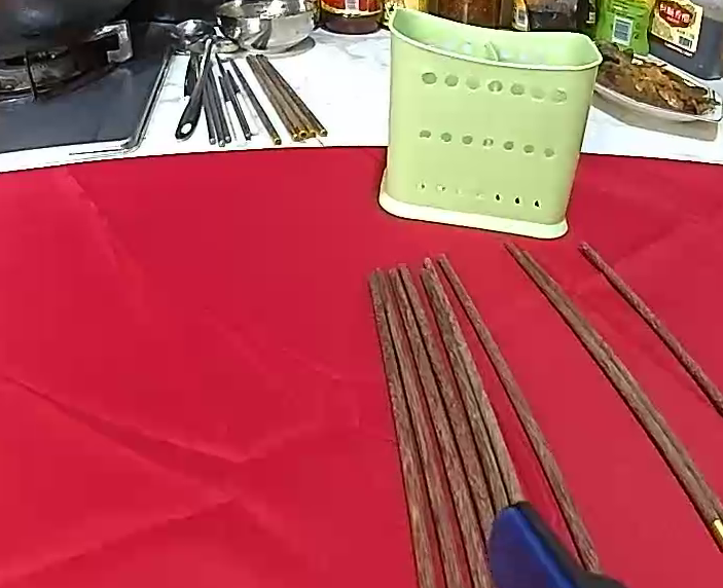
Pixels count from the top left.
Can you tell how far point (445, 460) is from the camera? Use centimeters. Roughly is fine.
29 centimeters
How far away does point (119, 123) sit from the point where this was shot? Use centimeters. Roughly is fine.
56 centimeters
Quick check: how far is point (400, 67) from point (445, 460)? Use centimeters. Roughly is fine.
25 centimeters
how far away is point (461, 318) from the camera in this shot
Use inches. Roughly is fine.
15 inches
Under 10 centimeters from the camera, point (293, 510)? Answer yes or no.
no
